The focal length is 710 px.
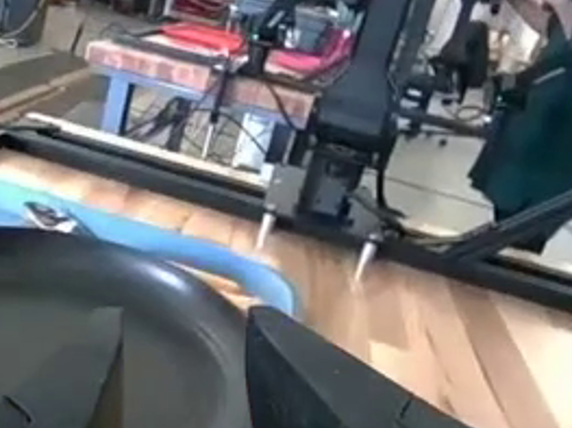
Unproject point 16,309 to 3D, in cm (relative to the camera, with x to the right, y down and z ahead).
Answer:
(-17.4, 6.3, 43.4)

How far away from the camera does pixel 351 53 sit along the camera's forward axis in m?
0.717

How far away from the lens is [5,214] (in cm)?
58.4

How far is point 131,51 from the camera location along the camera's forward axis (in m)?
1.810

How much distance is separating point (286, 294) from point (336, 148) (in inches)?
9.45

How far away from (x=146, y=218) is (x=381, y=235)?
0.811 ft

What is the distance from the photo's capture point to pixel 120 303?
1.562ft

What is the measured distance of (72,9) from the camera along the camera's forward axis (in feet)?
16.816

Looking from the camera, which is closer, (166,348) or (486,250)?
(166,348)

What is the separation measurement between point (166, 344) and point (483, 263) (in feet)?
1.456

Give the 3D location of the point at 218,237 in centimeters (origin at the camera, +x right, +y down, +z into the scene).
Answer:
(-6.8, 2.3, 69.5)

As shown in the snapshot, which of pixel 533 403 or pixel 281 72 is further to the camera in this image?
pixel 281 72

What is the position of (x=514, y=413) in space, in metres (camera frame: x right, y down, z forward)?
(0.156, 0.142, 0.542)

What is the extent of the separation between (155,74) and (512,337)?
1.308 metres

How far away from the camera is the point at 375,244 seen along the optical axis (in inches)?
30.04

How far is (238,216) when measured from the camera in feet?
2.539

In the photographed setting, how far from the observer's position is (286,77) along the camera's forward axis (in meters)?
1.949

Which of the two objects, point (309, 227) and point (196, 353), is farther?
point (309, 227)

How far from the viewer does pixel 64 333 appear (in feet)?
1.405

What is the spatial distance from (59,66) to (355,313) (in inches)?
204.88

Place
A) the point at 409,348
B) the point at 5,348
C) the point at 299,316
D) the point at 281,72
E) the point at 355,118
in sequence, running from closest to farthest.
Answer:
1. the point at 5,348
2. the point at 299,316
3. the point at 409,348
4. the point at 355,118
5. the point at 281,72

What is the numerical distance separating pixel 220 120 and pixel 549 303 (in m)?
1.241

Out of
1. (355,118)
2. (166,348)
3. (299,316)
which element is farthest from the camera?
(355,118)
